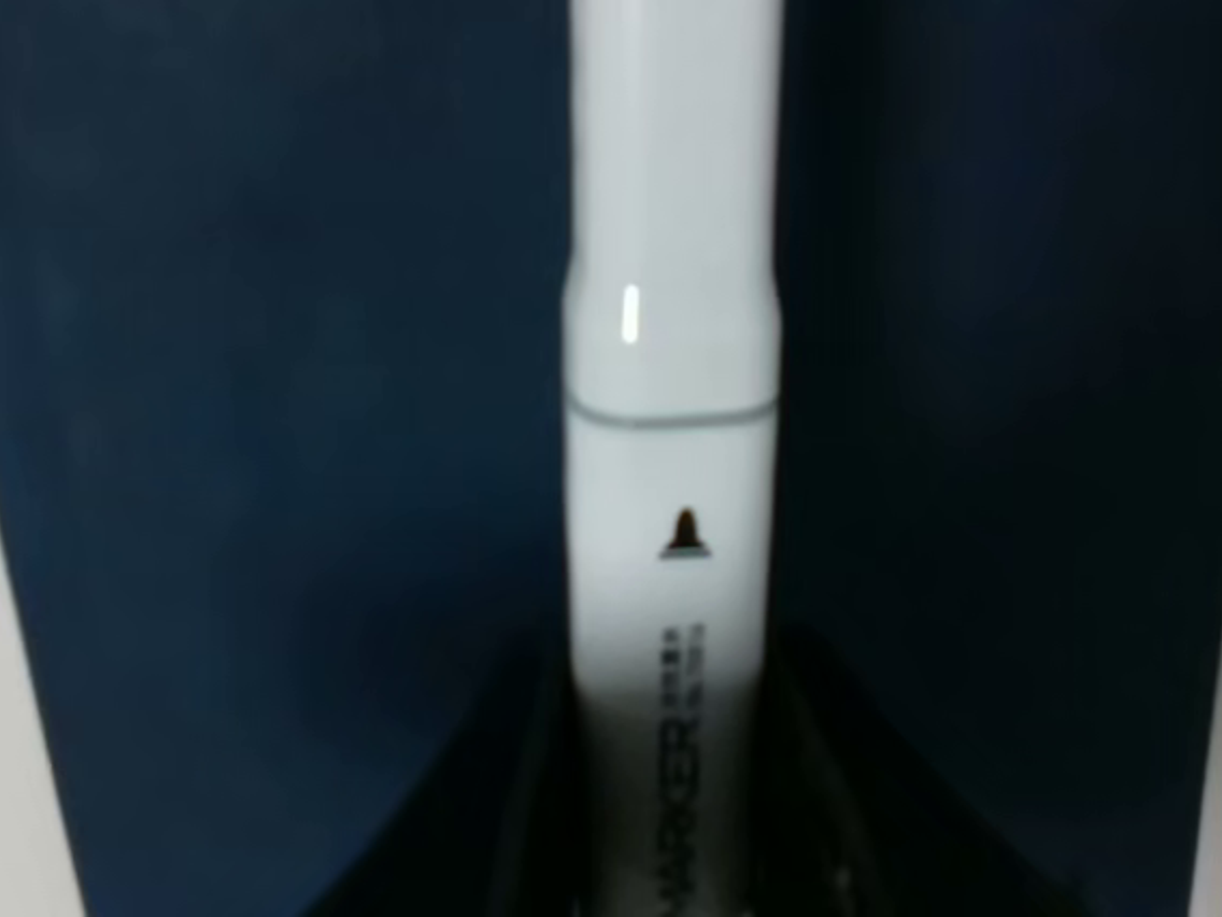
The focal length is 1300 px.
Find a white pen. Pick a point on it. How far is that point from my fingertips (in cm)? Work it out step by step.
Where the fingertips would meet: at (647, 726), depth ≈ 12.4 cm
White pen: at (670, 308), depth ≈ 9.0 cm
Ahead = object depth − fingertip depth = 9.0 − 12.4 = -3.4 cm
Right of the fingertips ≈ 0.1 cm
Down from the fingertips ≈ -3.7 cm
Total distance = √(ahead² + right² + down²) = √((-3.4)² + 0.1² + (-3.7)²) = 5.0 cm
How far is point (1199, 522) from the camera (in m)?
0.169
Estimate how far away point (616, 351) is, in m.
0.092
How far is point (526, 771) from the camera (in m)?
0.095
